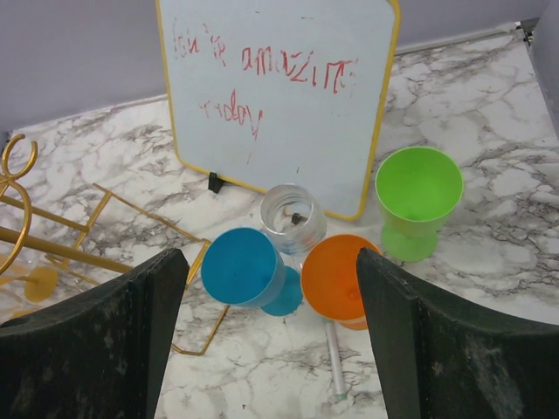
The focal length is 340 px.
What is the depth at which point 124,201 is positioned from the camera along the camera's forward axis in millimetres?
649

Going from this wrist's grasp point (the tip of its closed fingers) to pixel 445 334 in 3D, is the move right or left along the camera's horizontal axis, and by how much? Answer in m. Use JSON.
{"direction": "right", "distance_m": 0.038}

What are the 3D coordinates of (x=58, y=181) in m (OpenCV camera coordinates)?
(-0.477, -0.066, 0.724)

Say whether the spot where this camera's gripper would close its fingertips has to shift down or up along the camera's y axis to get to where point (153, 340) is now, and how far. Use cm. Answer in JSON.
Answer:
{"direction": "down", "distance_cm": 2.3}

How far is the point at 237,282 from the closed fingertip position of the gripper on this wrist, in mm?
279

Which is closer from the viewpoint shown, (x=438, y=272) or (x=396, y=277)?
(x=396, y=277)

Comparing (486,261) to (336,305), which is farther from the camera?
(486,261)

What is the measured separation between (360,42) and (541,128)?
0.321m

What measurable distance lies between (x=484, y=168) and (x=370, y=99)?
8.83 inches

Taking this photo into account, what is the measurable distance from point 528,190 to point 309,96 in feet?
1.073

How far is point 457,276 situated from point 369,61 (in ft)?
0.962

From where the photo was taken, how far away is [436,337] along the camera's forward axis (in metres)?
0.071

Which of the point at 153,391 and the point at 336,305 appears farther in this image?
the point at 336,305

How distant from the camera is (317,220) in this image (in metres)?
0.359

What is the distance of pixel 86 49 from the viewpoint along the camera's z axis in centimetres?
63.2

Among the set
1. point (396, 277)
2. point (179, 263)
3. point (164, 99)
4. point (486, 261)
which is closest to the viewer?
point (396, 277)

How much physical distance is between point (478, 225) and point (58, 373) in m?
0.506

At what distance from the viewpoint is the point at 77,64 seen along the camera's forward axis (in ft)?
2.184

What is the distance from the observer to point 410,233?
360 mm

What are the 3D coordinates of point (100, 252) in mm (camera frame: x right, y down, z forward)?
(-330, 74, 619)

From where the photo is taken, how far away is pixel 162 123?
70.6 cm

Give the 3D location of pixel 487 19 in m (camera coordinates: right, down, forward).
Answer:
(0.351, -0.329, 0.577)

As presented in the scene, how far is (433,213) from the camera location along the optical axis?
39.7cm

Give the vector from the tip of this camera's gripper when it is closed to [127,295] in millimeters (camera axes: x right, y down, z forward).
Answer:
(-37, 4, -54)

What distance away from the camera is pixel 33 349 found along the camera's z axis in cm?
6.0

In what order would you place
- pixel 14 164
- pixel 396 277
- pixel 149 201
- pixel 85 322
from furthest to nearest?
pixel 14 164 > pixel 149 201 > pixel 396 277 > pixel 85 322

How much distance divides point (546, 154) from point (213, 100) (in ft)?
1.589
